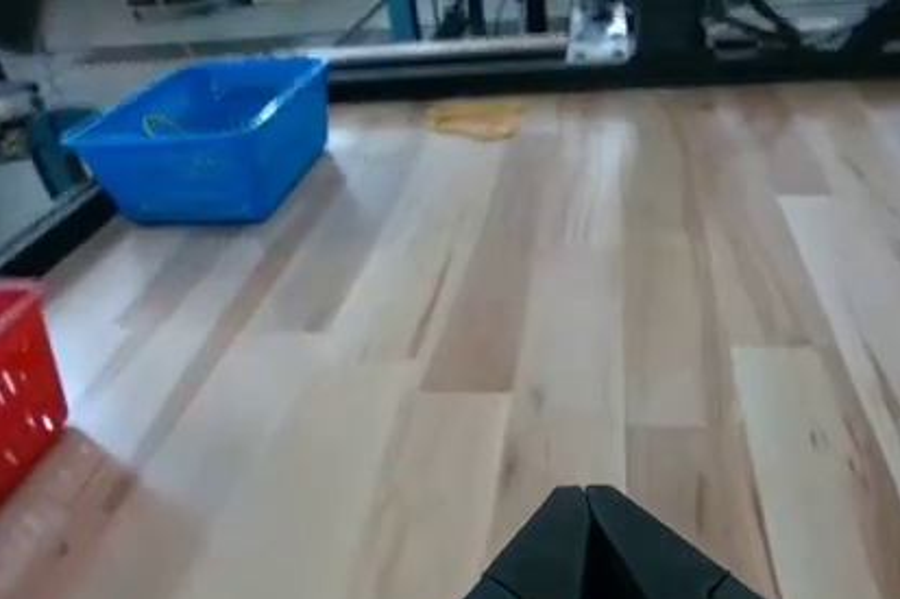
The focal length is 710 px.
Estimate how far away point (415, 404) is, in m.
0.28
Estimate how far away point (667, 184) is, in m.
0.42
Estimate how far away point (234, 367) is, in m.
0.31
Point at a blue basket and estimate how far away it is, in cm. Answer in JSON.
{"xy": [199, 153], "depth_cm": 38.6}
